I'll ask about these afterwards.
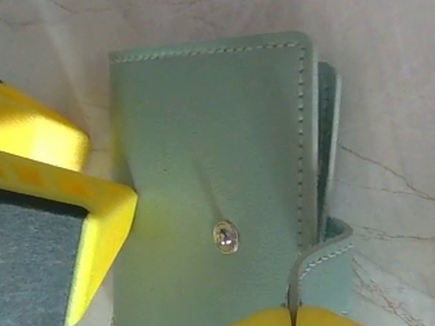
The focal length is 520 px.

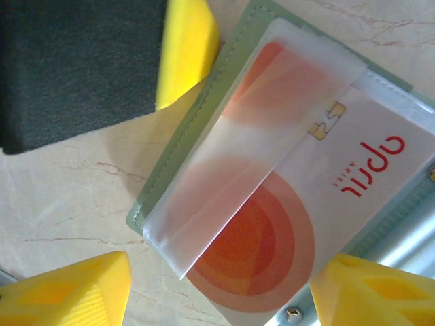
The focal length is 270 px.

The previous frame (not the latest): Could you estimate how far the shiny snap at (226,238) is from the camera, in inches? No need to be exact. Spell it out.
Five inches
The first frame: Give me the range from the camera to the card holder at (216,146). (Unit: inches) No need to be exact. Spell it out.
Five inches
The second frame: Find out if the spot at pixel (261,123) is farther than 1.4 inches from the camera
Yes
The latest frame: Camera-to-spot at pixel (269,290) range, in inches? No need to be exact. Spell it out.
Three inches
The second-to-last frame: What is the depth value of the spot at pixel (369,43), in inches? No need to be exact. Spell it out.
Five inches
